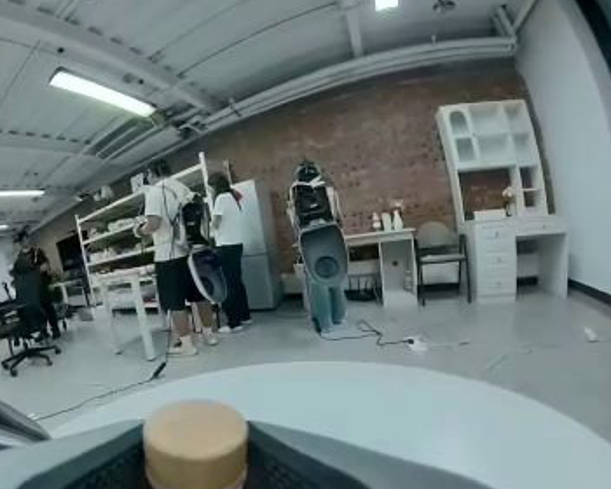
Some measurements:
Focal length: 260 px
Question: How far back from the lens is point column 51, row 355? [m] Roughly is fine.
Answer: 1.78

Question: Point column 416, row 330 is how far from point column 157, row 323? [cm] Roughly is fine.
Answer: 284

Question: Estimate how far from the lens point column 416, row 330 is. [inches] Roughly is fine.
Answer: 83

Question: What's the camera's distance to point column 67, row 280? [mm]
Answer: 3932

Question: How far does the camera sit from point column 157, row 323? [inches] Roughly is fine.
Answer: 113

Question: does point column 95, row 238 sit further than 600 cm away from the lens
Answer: nope

